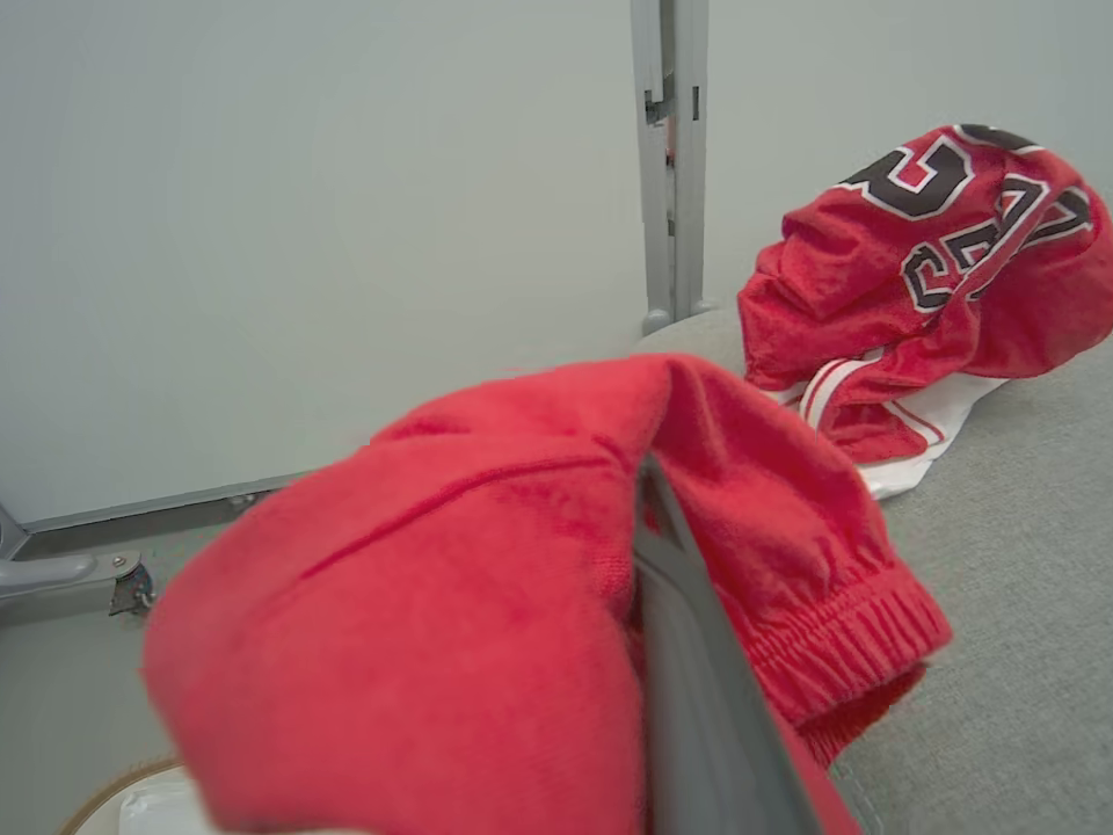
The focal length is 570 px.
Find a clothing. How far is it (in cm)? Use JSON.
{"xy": [950, 270], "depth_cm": 25.4}
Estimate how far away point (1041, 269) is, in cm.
24.7
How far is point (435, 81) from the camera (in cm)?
58.6
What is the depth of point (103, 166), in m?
0.57
